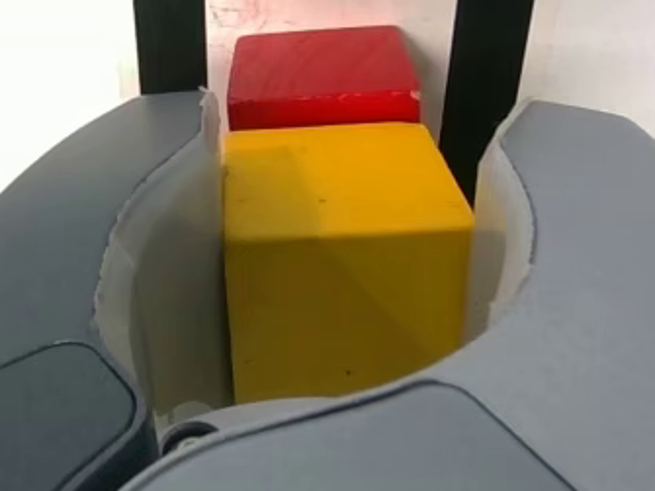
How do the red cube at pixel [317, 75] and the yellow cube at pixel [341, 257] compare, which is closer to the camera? It looks like the yellow cube is nearer.
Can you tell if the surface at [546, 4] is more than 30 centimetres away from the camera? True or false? false
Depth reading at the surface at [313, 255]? Close to 12.0 centimetres.
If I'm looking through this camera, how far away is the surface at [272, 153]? Roughly 14.1 centimetres.
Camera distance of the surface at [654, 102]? The depth is 20.3 centimetres.
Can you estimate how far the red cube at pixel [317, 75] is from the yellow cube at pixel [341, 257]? 5.9 centimetres or so.
